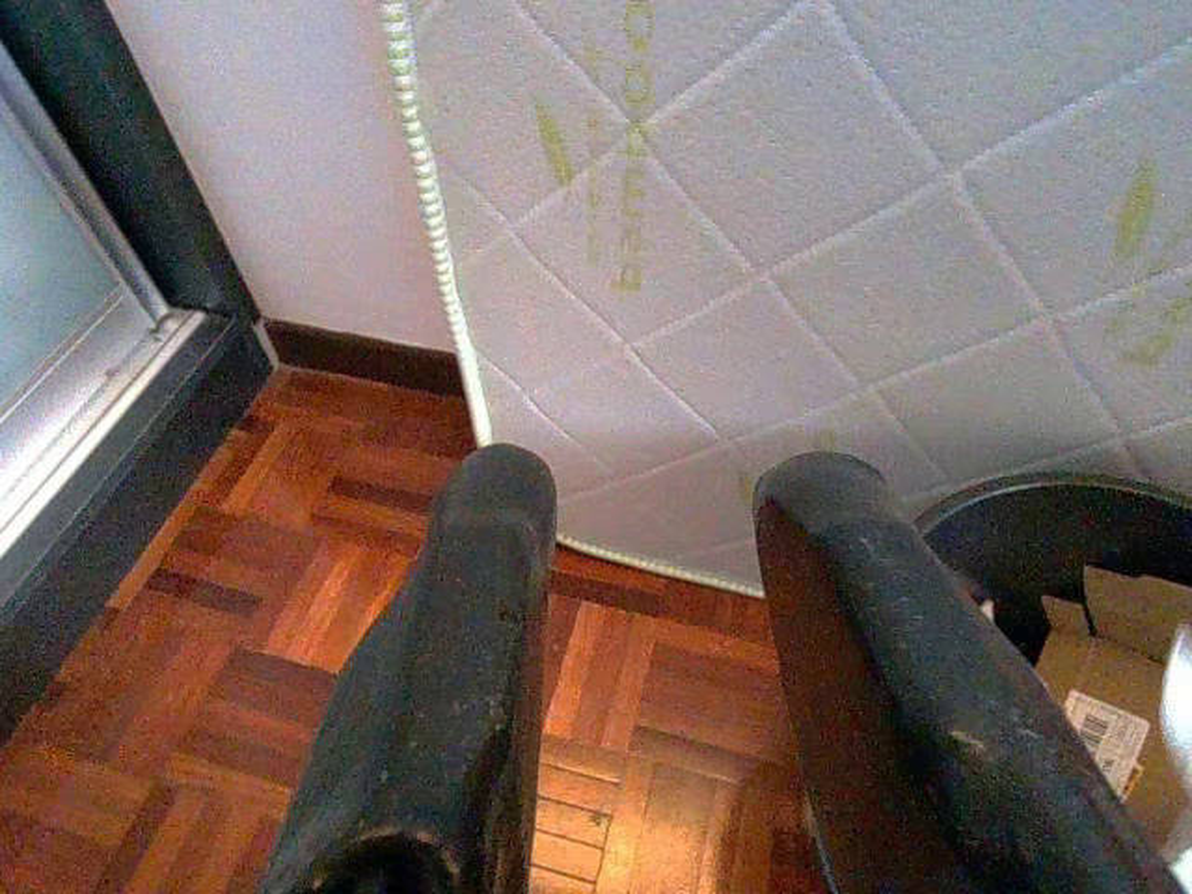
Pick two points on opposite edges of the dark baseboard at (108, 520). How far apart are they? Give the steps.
Real size: about 9.3 cm
Edge pixels: (64, 489), (144, 546)
Size in the image = sqrt((144 - 64)^2 + (546 - 489)^2) = 98 px
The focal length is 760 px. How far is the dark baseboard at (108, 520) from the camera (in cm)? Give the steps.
Distance from the camera = focal length * real size / size in the image = 760 * 9.3 / 98 = 72.1 cm
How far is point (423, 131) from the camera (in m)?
0.420
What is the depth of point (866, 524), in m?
0.077
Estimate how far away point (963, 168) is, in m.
0.354
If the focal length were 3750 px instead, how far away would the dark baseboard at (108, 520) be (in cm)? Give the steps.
Distance from the camera = focal length * real size / size in the image = 3750 * 9.3 / 98 = 355.9 cm
